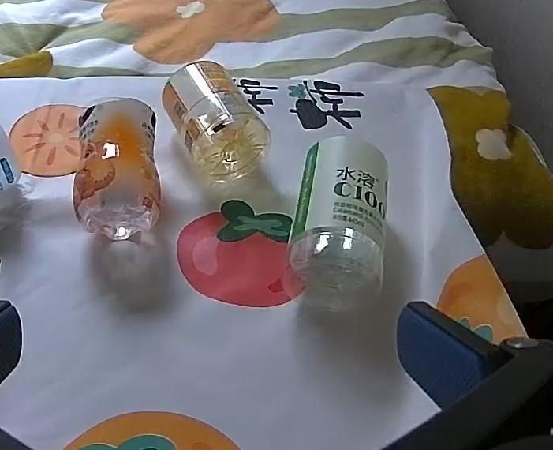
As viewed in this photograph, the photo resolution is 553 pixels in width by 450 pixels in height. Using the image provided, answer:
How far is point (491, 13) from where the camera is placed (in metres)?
1.090

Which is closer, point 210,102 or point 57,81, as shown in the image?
point 210,102

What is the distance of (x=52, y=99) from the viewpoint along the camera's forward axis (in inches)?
19.34

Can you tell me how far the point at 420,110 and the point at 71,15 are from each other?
0.647 m

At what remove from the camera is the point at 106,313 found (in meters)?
0.368

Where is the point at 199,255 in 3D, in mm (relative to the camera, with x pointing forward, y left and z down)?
(407, 53, 21)

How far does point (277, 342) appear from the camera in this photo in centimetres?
37.2

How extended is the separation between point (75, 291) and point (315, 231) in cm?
16.2

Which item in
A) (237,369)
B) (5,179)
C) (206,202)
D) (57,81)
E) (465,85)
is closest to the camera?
(237,369)

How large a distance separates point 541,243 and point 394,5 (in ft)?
1.602

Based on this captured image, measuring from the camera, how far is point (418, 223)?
0.435 meters

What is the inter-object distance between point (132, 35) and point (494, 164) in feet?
1.879

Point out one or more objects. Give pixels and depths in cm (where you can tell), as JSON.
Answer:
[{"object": "orange cup", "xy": [117, 170], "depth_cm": 36.8}, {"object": "yellow clear cup", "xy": [214, 123]}, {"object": "white fruit-print cloth", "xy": [117, 339], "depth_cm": 35.8}, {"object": "green-label cup", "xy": [343, 216], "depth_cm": 36.2}]

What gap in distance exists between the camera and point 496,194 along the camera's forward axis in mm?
656

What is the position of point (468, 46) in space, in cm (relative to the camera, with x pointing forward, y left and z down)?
(87.3, -31.2, -27.4)

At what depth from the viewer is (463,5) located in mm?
1182

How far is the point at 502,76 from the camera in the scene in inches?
43.01

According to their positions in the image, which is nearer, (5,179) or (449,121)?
(5,179)
